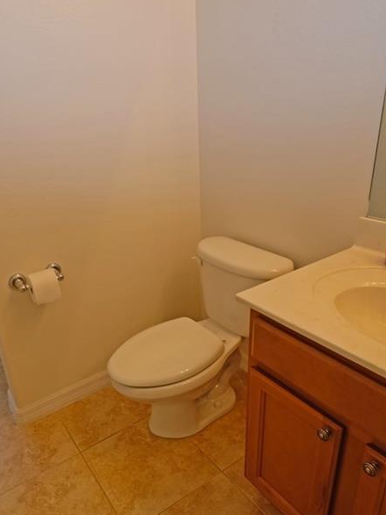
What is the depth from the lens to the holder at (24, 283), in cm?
151.5
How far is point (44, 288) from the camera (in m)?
1.445
